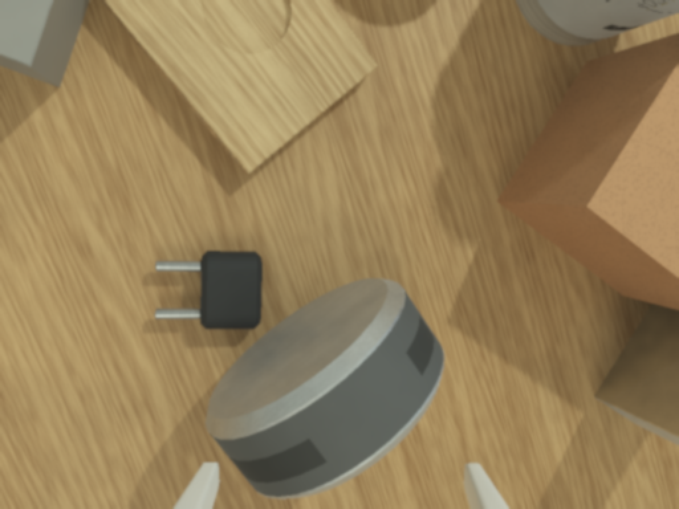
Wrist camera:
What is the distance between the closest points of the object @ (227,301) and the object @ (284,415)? 0.5cm.
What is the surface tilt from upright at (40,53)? 1 degree.
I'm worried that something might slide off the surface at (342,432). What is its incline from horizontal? 7 degrees.
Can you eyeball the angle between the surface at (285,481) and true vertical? 49 degrees.
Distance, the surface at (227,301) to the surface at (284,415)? 7.1cm.
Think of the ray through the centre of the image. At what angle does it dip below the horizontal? 76 degrees.
